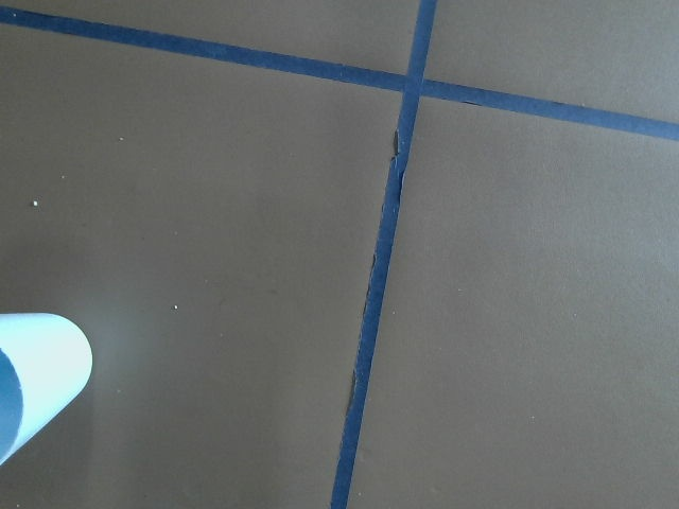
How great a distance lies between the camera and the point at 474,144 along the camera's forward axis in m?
0.30

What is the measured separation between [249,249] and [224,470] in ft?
0.45

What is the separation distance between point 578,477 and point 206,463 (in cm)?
23.2

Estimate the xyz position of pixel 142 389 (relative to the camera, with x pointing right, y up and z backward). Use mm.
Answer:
(-122, -84, -302)

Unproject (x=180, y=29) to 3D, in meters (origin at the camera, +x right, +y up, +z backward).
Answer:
(-0.096, 0.135, -0.295)

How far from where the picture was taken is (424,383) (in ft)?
0.99

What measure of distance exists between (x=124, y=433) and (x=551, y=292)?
0.907 feet

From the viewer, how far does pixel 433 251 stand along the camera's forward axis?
300mm

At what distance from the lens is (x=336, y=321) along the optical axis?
0.30 m

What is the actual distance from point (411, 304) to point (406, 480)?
110 millimetres

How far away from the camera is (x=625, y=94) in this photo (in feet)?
0.97

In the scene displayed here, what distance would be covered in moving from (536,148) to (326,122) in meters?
0.13

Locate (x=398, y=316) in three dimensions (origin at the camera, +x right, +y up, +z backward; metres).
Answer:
(0.035, -0.039, -0.301)

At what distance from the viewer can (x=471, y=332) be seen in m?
0.30

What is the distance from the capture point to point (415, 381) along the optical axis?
0.30 metres

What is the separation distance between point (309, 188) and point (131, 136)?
0.369 ft

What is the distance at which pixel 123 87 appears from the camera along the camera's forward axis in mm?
296

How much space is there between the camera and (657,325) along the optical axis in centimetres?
30.2
